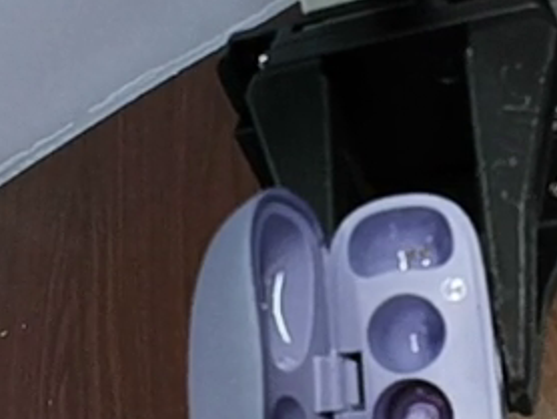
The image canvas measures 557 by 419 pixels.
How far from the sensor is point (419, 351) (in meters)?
0.11

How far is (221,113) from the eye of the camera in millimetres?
616

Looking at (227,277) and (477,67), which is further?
(477,67)

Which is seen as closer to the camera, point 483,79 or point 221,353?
point 221,353

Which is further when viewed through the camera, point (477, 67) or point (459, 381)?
point (477, 67)

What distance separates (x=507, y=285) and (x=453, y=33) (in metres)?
0.06

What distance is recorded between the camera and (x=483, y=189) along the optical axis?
0.397ft

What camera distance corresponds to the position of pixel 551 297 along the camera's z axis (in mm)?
140

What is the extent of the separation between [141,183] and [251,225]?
1.800 ft

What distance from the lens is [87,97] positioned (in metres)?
0.79

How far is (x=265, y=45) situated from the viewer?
0.17 metres

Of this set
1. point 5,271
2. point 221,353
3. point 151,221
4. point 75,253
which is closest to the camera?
point 221,353

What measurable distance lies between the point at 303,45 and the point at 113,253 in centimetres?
48.8

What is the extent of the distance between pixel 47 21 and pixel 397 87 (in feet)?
2.08

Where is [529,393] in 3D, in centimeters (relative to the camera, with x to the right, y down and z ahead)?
(4.2, 3.2, 10.7)

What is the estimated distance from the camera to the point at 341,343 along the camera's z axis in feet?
0.37

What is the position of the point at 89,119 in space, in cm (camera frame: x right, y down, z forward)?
(-22.1, -10.1, 75.8)

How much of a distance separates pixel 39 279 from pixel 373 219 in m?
0.61

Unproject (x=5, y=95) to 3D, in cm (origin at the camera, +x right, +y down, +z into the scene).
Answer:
(-33.6, -13.2, 77.2)

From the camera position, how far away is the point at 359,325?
0.363 feet

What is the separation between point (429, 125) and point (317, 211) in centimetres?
4.5

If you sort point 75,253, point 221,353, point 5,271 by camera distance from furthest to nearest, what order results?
point 5,271 > point 75,253 > point 221,353

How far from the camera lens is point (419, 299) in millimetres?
109
